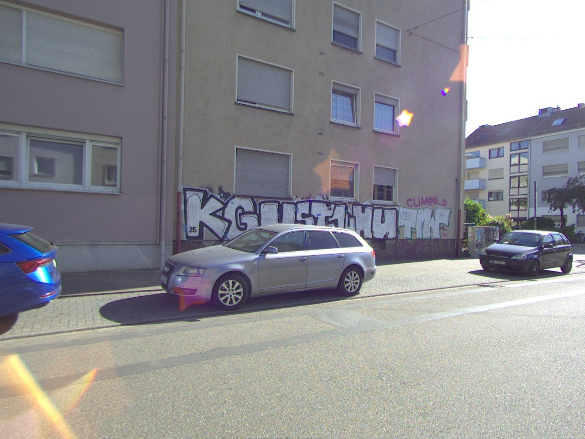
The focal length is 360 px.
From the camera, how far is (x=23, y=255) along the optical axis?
192 inches

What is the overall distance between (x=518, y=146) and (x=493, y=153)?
10.4 feet

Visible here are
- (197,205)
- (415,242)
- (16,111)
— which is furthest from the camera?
(415,242)

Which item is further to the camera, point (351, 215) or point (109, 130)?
point (351, 215)

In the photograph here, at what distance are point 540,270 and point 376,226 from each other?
5745 millimetres

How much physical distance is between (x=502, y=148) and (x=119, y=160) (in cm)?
5059

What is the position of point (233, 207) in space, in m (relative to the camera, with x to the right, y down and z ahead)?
(-1.85, -0.36, 11.20)

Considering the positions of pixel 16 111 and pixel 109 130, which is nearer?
pixel 16 111

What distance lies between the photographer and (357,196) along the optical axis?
13843 millimetres

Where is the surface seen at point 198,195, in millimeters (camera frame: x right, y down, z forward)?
(-2778, -689, 10512)

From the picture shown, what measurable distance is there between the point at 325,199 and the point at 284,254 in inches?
248

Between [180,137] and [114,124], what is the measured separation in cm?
172

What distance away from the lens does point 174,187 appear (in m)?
10.1

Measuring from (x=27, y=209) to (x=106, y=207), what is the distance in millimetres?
1689

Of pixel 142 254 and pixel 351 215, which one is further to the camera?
pixel 351 215

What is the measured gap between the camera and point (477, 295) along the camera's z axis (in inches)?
317

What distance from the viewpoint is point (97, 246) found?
9.13 metres

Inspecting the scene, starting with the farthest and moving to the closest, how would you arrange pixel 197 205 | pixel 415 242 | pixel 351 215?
1. pixel 415 242
2. pixel 351 215
3. pixel 197 205

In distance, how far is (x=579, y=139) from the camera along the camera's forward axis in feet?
135

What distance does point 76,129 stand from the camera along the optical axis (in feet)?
29.3

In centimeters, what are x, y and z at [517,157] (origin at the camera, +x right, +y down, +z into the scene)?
(2997, -796, 4892)

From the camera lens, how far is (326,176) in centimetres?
1596

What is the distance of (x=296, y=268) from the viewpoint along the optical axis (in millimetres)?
7115
